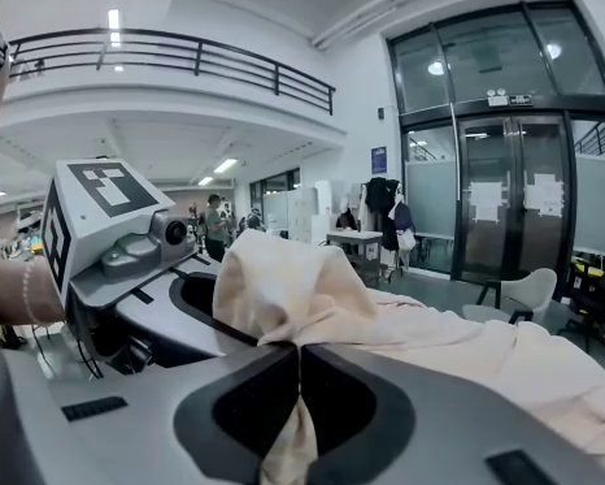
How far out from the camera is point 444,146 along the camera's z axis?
250.2 cm

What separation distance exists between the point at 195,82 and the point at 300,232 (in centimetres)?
325.0

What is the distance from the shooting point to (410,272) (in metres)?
3.103

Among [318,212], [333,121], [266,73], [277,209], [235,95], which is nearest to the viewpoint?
[235,95]

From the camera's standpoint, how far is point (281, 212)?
5280 mm

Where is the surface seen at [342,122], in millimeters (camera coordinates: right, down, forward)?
(770, -2340, 3464)

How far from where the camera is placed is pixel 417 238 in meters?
3.127

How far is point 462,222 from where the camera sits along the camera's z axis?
248.0 cm

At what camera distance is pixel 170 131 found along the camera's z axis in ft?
8.762

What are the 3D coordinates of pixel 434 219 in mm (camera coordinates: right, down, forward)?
(2151, -390, 2844)

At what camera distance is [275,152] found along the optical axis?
4.557 m

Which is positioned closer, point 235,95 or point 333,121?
point 235,95

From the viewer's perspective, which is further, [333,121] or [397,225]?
[333,121]

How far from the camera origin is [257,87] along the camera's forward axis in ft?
8.374

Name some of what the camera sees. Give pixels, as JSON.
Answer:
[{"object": "tablecloth", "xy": [317, 285]}]

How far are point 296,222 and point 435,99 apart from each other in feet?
11.608

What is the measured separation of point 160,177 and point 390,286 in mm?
6405

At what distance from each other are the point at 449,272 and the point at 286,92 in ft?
13.047
